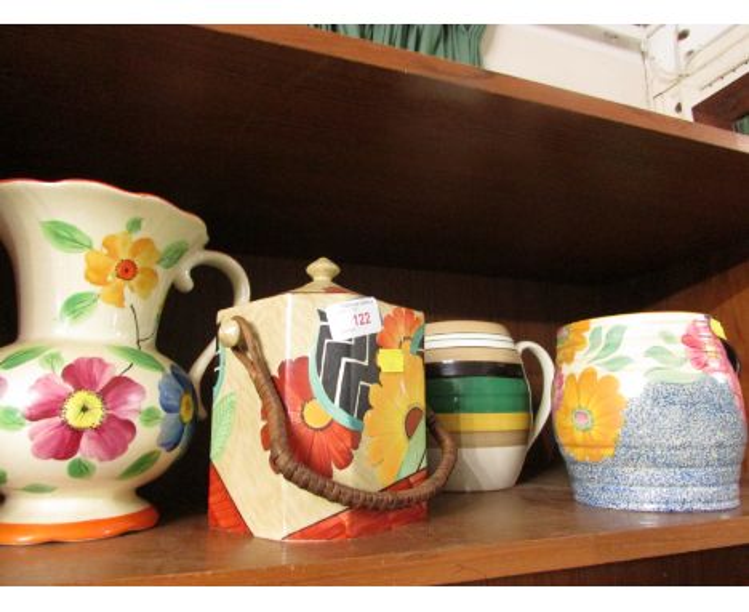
The distance between the lens and the white paper tag at (x=354, y=318) is 555 millimeters.
From the camera's viewpoint, the closer of point (x=18, y=241) and point (x=4, y=36) is point (x=4, y=36).
The actual distance between the white paper tag at (x=354, y=318) and the ceramic pottery at (x=324, y=407) is close to 55 millimeters.
The depth of the ceramic pottery at (x=324, y=407) is 537 millimeters.
The distance of point (x=135, y=130) from point (x=4, y=36) is about 107 millimeters.
Point (x=18, y=241) lies at a distance from point (x=71, y=502) of about 156 millimeters.
The distance from the camera to point (x=71, y=502) is 539 millimeters.
The distance from the camera to point (x=135, y=130) comes out to 582 millimeters.
